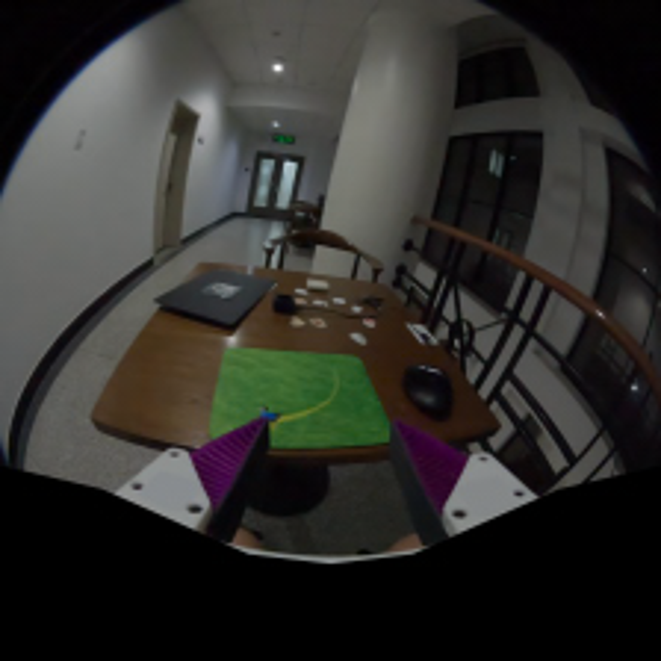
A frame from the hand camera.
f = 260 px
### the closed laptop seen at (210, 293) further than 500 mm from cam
yes

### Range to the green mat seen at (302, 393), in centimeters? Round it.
39 cm

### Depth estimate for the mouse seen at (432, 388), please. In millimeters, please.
404 mm

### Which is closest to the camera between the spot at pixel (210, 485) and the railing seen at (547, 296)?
the spot at pixel (210, 485)

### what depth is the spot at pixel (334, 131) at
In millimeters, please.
4632 mm

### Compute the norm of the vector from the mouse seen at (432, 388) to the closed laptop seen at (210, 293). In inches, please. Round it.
21 in

